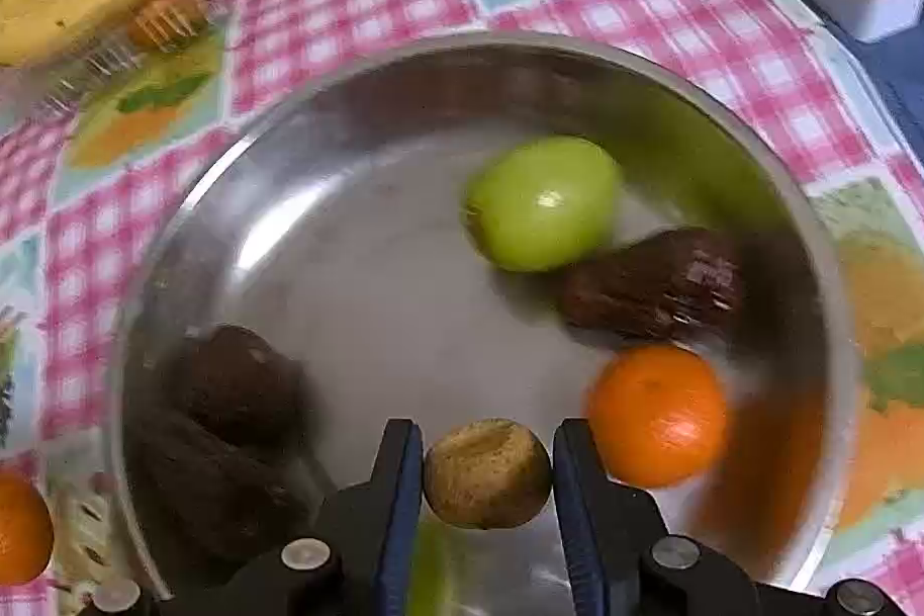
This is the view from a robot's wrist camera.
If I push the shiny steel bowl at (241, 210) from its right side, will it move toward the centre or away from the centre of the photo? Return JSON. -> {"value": "away from the centre"}
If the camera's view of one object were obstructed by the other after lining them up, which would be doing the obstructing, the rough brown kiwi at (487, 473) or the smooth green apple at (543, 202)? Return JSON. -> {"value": "the rough brown kiwi"}
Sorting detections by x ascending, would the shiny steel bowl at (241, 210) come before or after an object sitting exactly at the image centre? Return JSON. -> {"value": "before"}
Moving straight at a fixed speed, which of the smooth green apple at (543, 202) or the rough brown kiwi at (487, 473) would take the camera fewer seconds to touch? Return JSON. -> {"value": "the rough brown kiwi"}
